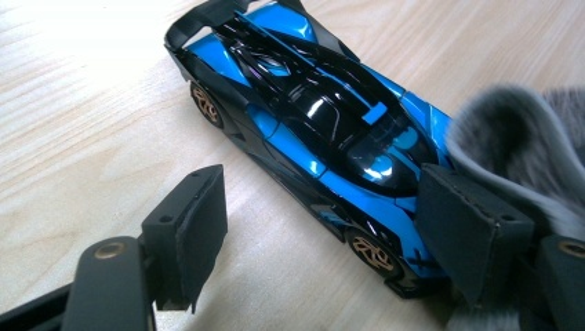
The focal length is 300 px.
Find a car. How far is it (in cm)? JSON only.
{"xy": [342, 134], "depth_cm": 11.0}
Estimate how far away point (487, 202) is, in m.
0.070
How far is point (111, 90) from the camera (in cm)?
14.1
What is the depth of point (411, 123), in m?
0.116
